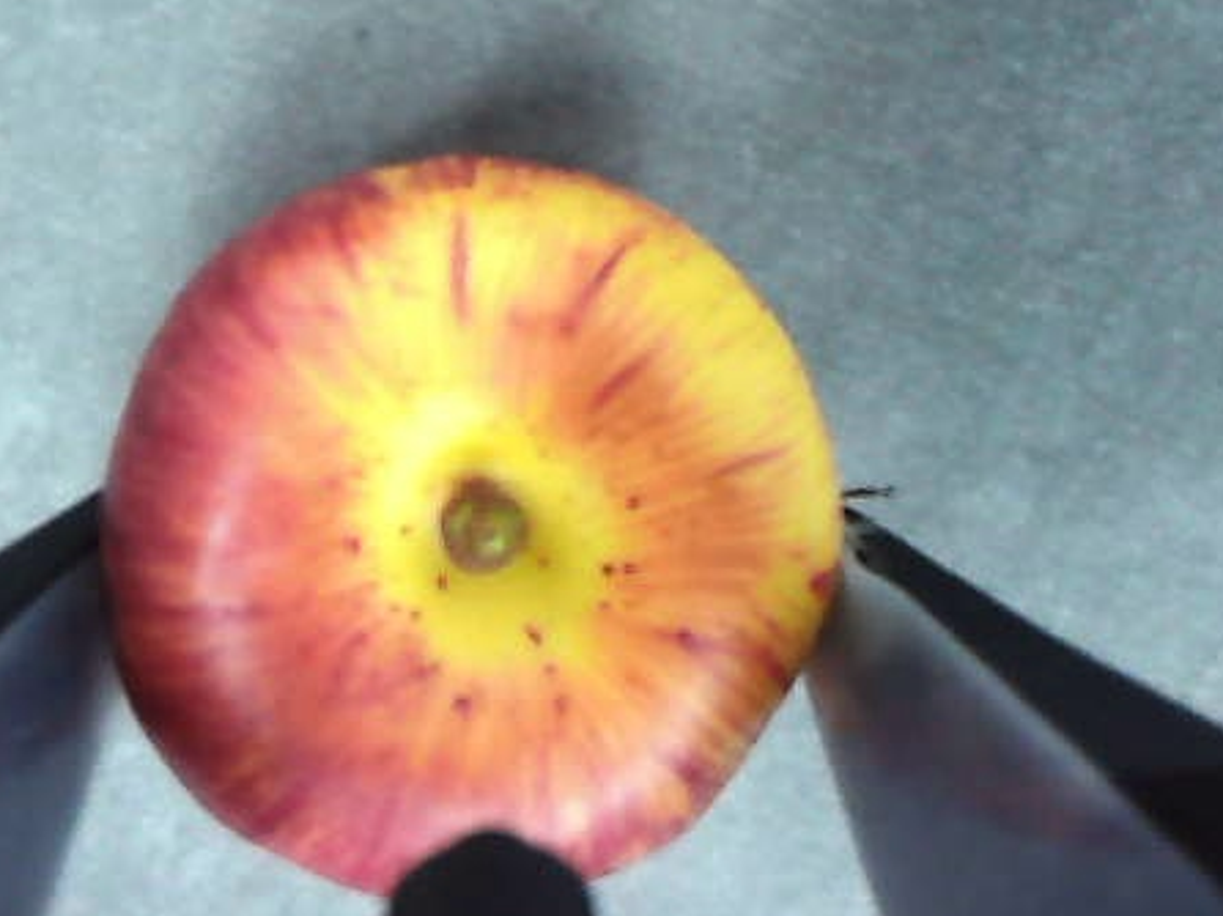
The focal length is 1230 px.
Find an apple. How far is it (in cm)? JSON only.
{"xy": [470, 508], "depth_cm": 9.8}
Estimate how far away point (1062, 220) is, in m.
0.170
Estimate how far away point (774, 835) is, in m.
0.176
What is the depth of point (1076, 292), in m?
0.171
